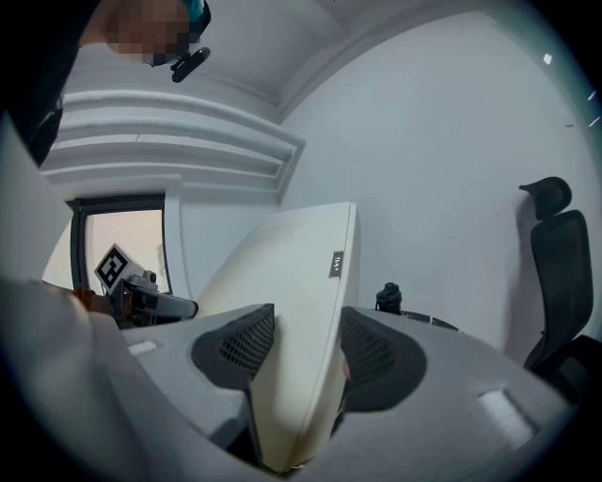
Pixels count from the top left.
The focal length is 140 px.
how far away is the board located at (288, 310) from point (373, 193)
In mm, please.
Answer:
926 mm
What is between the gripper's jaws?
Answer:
A large white board-like object
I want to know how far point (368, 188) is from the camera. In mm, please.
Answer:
860 mm
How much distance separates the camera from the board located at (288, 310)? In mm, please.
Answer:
121 mm
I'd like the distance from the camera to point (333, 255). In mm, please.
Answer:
147 mm
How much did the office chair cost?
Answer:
The photo can't show what the chair cost.
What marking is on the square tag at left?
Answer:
A black and white square code
